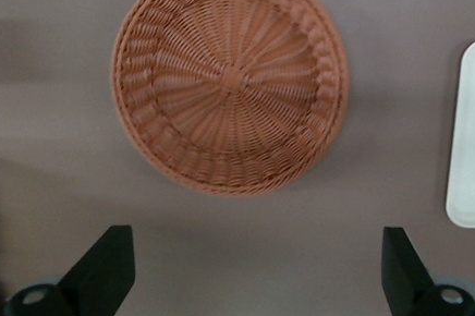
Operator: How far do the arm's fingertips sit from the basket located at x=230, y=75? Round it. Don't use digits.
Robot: Forty-one centimetres
